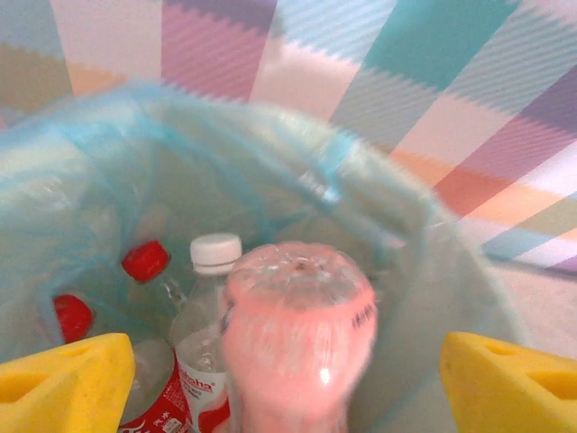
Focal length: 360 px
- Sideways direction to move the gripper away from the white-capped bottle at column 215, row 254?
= right
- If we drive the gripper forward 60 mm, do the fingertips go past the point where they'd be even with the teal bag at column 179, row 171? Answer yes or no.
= No
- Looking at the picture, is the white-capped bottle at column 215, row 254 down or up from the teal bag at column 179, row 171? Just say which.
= down
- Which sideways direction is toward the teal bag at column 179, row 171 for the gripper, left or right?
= left
